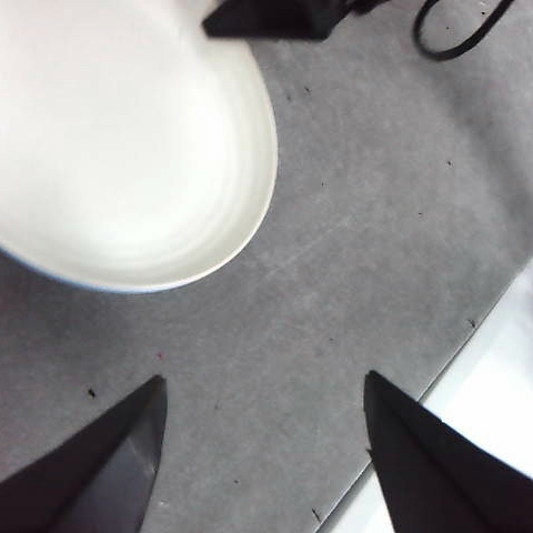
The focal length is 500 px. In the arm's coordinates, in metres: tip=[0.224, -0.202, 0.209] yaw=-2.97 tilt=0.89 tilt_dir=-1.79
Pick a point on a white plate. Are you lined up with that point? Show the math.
White plate: at (97, 136)
Spot straight below the gripper: (125, 454)
Gap right in the picture ≈ -0.044 m
Gap up in the picture ≈ 0.165 m
Picture right, in the arm's axes = (cos(yaw), sin(yaw)) = (cos(-2.97), sin(-2.97)) = (-0.985, -0.171)
Picture up, in the arm's axes = (-sin(yaw), cos(yaw)) = (0.171, -0.985)
Move = gap right × picture right + gap up × picture up = -0.044 × (-0.985, -0.171) + 0.165 × (0.171, -0.985) = (0.072, -0.155) m
New position = tip + move = (0.224, -0.202) + (0.072, -0.155) = (0.296, -0.357) m
Distance to move = √(0.072² + (-0.155)²) = 0.171 m
Lined up (within 0.02 m)? 0.171 ≥ 0.02, so no
